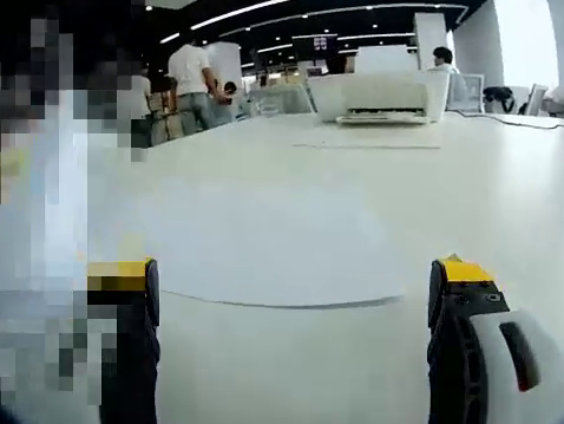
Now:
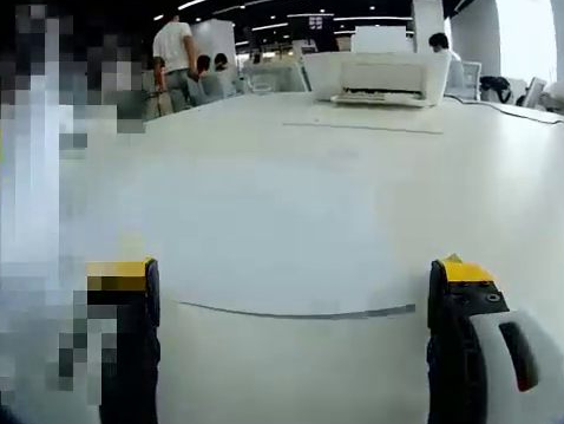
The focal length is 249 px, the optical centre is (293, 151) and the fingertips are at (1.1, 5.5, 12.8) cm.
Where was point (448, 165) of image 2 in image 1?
[447, 177]
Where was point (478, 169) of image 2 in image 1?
[476, 178]
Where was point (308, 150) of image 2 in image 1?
[316, 169]
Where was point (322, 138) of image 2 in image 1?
[327, 156]
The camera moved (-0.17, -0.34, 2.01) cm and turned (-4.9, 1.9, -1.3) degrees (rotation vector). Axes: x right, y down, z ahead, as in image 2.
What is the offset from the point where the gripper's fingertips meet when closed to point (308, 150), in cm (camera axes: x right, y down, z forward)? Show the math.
Match in image 1: (316, 169)
Lens distortion: small
Without the rotation = (316, 169) rotated by (4.9, -1.9, 1.3) degrees = (307, 148)
Parallax in y = 148 - 150 = -2 px, too small to triangulate
Estimated depth ~ 31.8 cm
Right of the camera = (x - centre x) * depth / focal length = (308 - 293) * 31.8 / 249 = 1.9 cm
Down from the camera = (y - centre y) * depth / focal length = (150 - 151) * 31.8 / 249 = -0.1 cm
From the fingertips = (right, down, depth) - fingertips = (1.9, -0.1, 31.8) - (1.1, 5.5, 12.8) = (0.8, -5.6, 19.0) cm
Would closing now pinch that exact spot? no
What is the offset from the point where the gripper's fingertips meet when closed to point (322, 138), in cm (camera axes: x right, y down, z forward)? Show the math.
Match in image 1: (327, 156)
Lens distortion: small
Without the rotation = (327, 156) rotated by (4.9, -1.9, 1.3) degrees = (319, 135)
Parallax in x = 319 - 322 = -3 px, too small to triangulate
Estimated depth ~ 36.5 cm
Right of the camera = (x - centre x) * depth / focal length = (322 - 293) * 36.5 / 249 = 4.3 cm
Down from the camera = (y - centre y) * depth / focal length = (138 - 151) * 36.5 / 249 = -1.9 cm
From the fingertips = (right, down, depth) - fingertips = (4.3, -1.9, 36.5) - (1.1, 5.5, 12.8) = (3.2, -7.4, 23.7) cm
Would closing now pinch that exact spot? no
